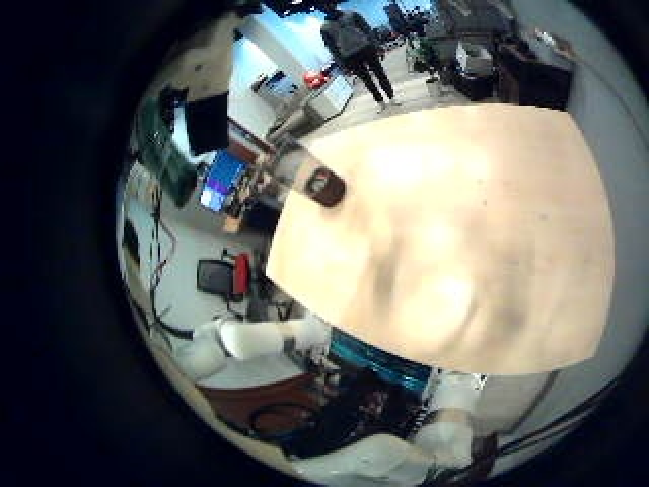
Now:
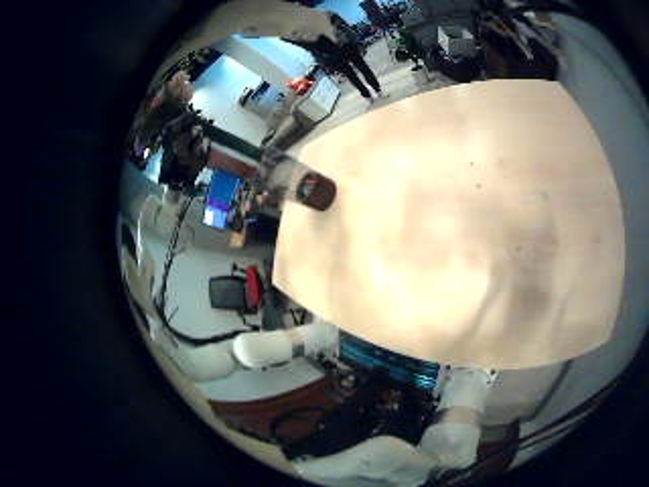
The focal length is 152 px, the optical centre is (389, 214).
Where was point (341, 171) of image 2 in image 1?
[351, 172]
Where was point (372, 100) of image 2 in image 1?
[384, 105]
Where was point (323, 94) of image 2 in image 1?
[336, 92]
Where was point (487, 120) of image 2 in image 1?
[497, 142]
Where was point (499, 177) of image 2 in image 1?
[503, 196]
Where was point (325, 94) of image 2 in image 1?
[338, 92]
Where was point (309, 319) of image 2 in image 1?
[296, 314]
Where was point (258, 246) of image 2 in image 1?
[252, 234]
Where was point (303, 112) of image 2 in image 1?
[314, 107]
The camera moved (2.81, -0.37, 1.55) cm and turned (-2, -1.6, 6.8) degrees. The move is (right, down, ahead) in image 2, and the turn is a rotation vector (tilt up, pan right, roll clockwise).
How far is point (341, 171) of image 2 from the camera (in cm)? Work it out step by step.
In image 1: (351, 172)
Lens distortion: small
Without the rotation = (351, 172) rotated by (2, 1.6, -6.8) degrees = (350, 171)
Disparity in x = 350 - 341 = 9 px, too small to triangulate
Estimated depth ≈ 51.2 cm
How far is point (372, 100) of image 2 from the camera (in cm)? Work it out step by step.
In image 1: (384, 105)
Lens distortion: too large to triangulate
Estimated depth ≈ 184.4 cm
